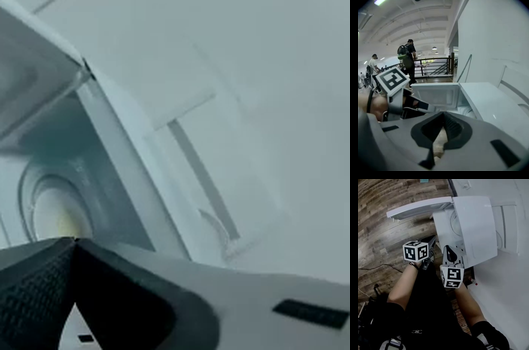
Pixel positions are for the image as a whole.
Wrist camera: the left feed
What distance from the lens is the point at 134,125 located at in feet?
0.88

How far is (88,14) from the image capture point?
557mm

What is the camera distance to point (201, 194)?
22.60 inches

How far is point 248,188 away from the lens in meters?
0.56

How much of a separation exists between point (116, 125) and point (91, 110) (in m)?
0.04

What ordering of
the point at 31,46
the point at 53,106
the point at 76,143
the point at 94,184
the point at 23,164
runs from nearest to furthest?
the point at 31,46 < the point at 53,106 < the point at 23,164 < the point at 76,143 < the point at 94,184

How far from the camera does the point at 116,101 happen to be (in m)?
0.25

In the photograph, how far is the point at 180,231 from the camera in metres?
0.25

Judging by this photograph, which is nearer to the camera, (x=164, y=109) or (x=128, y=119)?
(x=128, y=119)

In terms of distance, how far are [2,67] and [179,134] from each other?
0.44 metres

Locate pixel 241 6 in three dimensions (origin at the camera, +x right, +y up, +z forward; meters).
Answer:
(0.216, 0.424, 0.538)

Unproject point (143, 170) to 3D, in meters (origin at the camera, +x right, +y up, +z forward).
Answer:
(-0.031, 0.004, 0.238)

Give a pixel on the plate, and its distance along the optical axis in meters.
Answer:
[53,206], 0.356 meters

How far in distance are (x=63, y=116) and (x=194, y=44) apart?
0.42 metres

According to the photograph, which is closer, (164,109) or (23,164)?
(23,164)

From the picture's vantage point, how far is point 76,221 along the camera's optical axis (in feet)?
1.33

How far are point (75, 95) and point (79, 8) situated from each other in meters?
0.55

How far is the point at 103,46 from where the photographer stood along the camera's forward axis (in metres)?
0.56
